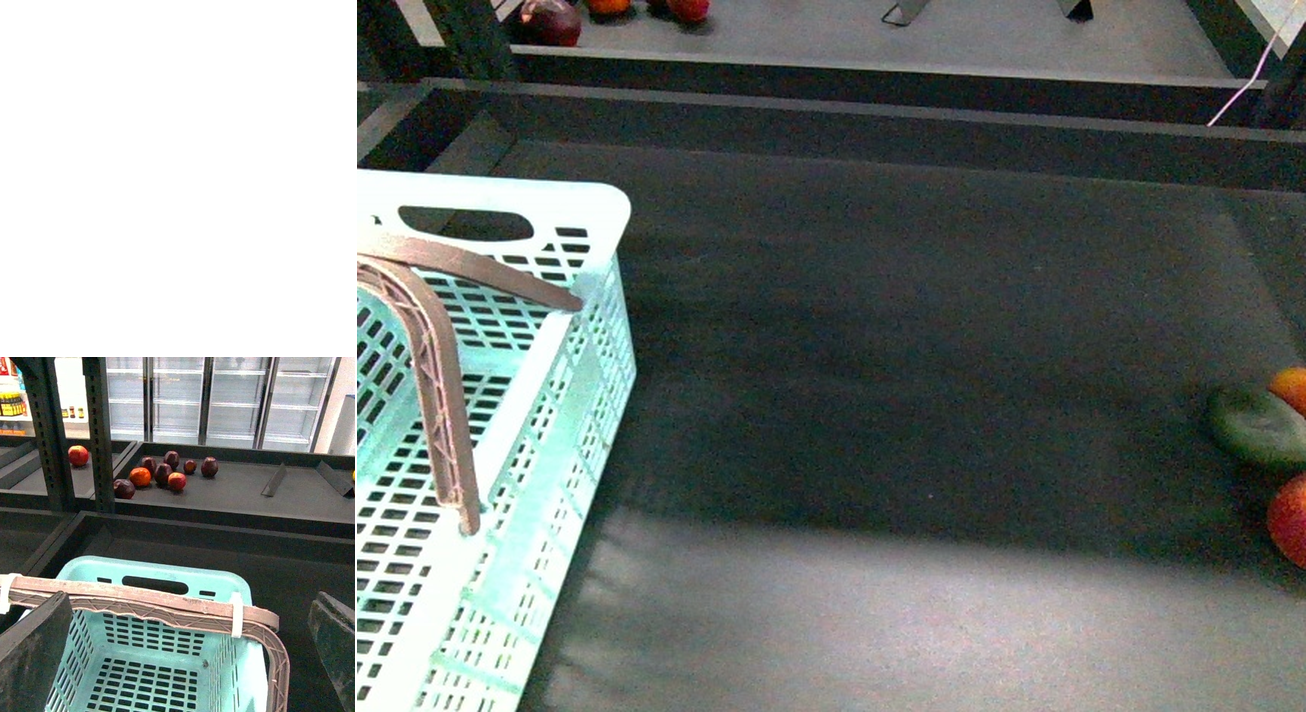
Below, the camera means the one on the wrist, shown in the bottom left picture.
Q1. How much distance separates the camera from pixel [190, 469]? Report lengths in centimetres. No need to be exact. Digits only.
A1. 141

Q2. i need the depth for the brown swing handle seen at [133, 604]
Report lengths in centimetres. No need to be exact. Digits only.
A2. 25

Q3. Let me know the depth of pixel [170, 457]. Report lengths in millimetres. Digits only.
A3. 1416

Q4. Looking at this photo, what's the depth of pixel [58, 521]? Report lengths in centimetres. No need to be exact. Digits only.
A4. 87

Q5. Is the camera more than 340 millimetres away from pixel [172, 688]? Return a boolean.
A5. true

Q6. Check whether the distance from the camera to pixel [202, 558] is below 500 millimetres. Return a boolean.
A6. false

